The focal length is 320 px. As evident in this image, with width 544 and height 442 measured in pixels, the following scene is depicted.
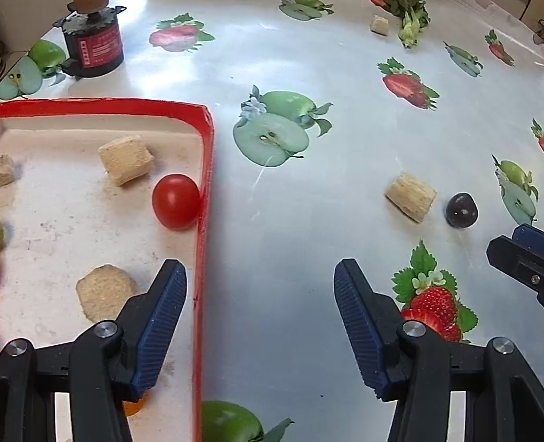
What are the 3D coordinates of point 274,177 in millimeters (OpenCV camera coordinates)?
(2, -31, 234)

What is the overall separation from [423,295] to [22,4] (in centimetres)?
207.2

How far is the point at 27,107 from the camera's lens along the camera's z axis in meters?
0.193

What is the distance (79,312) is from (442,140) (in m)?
0.340

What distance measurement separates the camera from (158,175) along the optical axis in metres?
0.216

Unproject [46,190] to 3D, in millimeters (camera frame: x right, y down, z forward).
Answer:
(-164, -17, 192)

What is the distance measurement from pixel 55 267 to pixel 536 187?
18.48 inches

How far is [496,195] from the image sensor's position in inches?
10.44

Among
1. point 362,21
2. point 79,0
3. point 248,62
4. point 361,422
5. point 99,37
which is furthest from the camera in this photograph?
point 362,21

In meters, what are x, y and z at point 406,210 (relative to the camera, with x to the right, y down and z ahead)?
(0.101, -0.006, 0.226)

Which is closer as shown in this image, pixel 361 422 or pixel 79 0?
pixel 361 422

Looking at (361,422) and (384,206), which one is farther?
(384,206)

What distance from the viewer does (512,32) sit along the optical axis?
447mm

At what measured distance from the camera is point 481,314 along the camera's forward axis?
0.204 metres

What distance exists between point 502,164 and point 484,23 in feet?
1.299

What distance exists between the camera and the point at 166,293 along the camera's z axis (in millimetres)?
98

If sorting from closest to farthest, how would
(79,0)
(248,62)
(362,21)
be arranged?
(79,0) < (248,62) < (362,21)

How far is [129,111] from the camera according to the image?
0.707 feet

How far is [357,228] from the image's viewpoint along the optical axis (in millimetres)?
224

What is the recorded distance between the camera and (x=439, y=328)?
196 millimetres

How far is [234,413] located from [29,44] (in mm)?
2175

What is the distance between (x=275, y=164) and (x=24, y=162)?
0.204 meters

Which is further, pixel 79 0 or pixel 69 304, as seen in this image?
pixel 79 0
